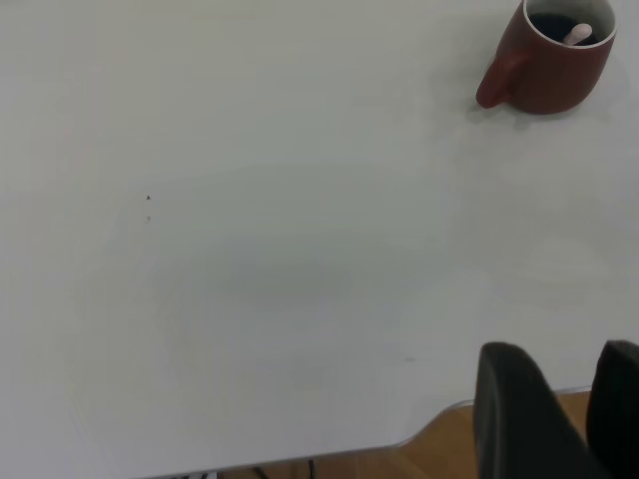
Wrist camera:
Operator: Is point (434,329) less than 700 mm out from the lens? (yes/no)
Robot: yes
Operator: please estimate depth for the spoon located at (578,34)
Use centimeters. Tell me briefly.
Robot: Looking through the camera, the spoon located at (578,34) is about 51.9 cm away.
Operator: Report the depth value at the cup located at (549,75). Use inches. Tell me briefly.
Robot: The cup located at (549,75) appears at a camera distance of 20.2 in.
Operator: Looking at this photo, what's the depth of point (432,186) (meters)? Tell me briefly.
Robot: The distance from the camera to point (432,186) is 0.535 m.
